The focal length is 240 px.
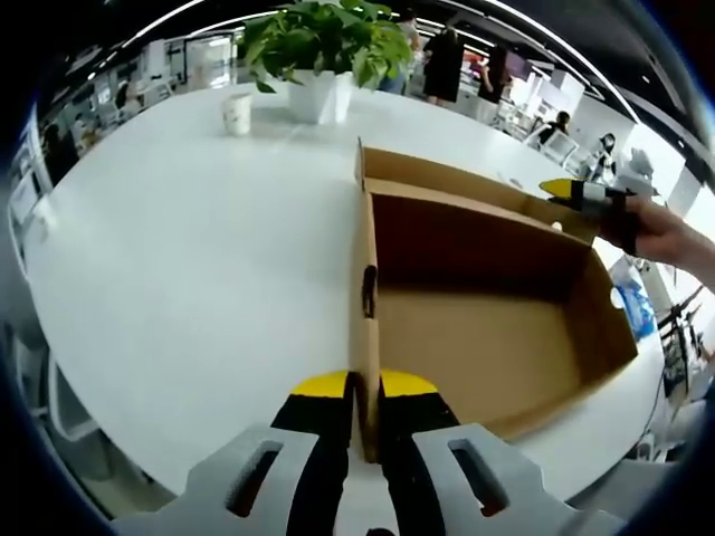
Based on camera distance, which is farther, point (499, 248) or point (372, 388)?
point (499, 248)

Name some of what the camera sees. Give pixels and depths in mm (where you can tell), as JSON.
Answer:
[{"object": "paper cup", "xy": [237, 112], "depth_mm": 336}, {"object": "tabletop", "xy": [190, 257], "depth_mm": 198}, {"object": "potted plant", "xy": [324, 45]}, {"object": "brown cardboard shoe box", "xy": [480, 335], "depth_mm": 183}]

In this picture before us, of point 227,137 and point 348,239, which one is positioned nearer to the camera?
point 348,239

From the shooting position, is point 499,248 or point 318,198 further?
point 318,198

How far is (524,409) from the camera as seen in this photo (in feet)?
0.473

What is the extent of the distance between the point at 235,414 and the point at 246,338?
0.207ft

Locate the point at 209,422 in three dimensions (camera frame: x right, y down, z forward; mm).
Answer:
(-117, 116, 118)

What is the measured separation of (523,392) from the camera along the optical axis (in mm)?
154

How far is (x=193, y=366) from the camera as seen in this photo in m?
0.140

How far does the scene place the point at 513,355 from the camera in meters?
0.175

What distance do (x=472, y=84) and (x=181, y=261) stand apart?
3.508 m

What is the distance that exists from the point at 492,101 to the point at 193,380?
313.2 cm

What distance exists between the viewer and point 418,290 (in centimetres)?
20.0

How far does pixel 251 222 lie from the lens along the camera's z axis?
0.240 meters

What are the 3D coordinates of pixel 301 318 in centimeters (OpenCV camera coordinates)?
(-5.3, 4.3, 18.6)

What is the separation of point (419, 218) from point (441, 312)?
8.3cm

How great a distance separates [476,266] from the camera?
0.203 metres

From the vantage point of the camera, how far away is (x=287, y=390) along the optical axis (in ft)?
0.488
